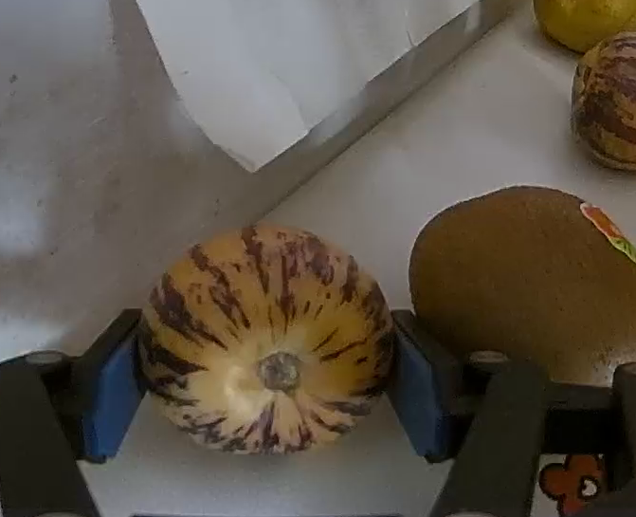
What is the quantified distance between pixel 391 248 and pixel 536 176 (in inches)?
2.57

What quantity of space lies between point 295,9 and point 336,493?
0.11 m

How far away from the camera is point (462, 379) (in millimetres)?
112

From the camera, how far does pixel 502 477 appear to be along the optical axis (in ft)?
0.24

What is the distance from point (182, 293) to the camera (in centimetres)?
13.1

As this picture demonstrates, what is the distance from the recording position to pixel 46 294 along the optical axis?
16.3 cm

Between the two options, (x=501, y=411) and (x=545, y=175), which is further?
(x=545, y=175)

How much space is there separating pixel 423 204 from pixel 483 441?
0.487 feet

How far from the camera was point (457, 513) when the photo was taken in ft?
0.22

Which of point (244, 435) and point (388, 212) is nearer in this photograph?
point (244, 435)

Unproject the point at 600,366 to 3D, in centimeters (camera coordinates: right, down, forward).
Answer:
(5.9, 2.4, 13.9)

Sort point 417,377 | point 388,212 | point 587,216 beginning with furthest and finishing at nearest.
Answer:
point 388,212 > point 587,216 > point 417,377

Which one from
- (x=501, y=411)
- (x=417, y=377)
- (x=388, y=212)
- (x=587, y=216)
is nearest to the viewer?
(x=501, y=411)

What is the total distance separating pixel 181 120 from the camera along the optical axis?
0.17m

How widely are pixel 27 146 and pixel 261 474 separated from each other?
9.0cm

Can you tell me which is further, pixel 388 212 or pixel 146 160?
pixel 388 212

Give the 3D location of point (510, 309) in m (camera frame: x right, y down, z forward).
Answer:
(0.040, 0.011, 0.142)

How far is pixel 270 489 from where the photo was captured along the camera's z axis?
0.509 feet

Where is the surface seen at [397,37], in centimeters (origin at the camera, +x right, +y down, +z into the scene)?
(2.5, -6.7, 20.7)

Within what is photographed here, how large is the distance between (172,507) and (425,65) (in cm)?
19.1

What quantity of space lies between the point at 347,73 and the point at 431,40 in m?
0.10

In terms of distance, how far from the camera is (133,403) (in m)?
0.13

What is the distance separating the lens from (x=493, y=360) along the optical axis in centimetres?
10.9
